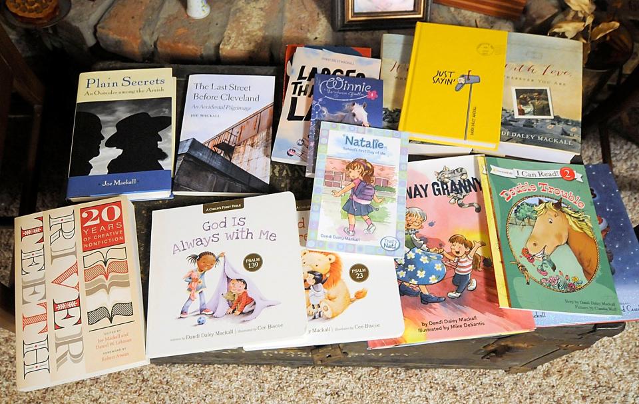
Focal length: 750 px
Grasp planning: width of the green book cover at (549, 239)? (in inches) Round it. About 6 in, judging by the image.
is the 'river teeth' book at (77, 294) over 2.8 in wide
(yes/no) Yes.
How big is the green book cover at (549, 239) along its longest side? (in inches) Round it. Estimated 9 in.
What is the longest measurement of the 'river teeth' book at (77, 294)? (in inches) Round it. I'd put the 'river teeth' book at (77, 294) at 9 in.
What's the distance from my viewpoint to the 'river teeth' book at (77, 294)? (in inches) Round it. 39 in, roughly.
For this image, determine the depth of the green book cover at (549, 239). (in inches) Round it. About 40 in.
